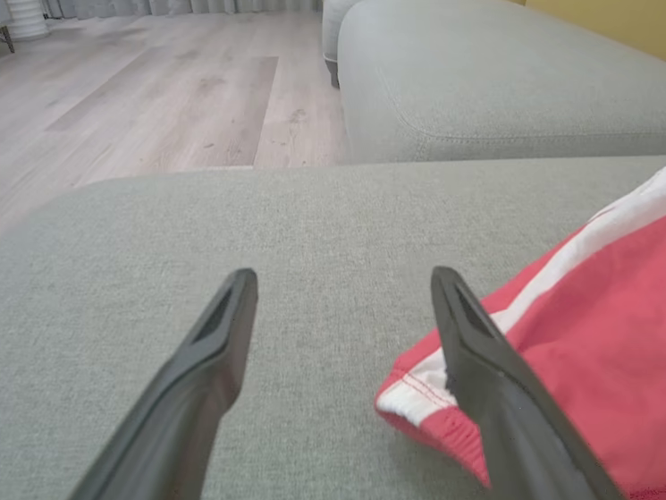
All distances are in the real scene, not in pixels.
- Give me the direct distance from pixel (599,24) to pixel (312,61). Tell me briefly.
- ~135.7 centimetres
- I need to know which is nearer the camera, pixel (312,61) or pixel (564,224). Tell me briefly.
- Pixel (564,224).
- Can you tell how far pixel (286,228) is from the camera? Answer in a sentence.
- It's about 30.1 centimetres away.
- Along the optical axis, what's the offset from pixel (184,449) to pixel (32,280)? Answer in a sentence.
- It's 21.3 centimetres deeper.
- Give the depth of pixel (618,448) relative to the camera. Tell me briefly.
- Estimated at 13.7 centimetres.
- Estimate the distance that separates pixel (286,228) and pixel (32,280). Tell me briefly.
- Straight line: 16.4 centimetres.
